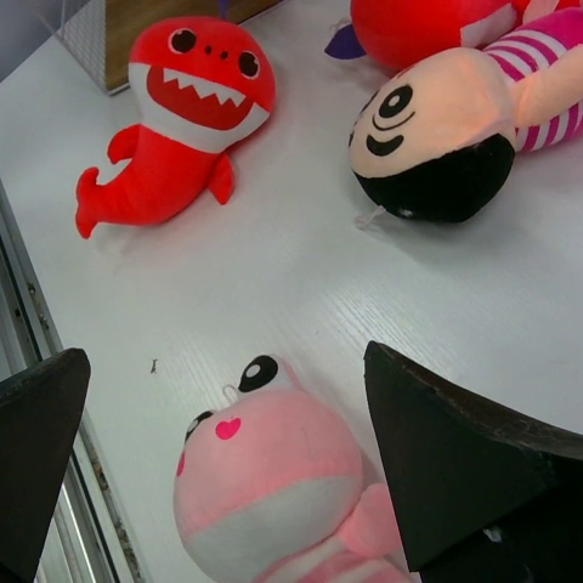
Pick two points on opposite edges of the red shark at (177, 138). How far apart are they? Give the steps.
Actual size ~ 18.1 cm
Edges: (142, 225), (225, 22)
Size in pixels = sqrt((225 - 142)**2 + (225 - 22)**2) = 219 px
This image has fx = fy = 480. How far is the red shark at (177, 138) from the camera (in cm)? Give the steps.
Distance from the camera = focal length * actual size / size in pixels = 480 * 18.1 / 219 = 39.7 cm
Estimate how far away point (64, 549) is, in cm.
35.8
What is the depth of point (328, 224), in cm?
37.3
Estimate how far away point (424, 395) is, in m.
0.099
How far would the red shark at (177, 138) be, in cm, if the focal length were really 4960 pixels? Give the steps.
Distance from the camera = focal length * actual size / size in pixels = 4960 * 18.1 / 219 = 409.9 cm
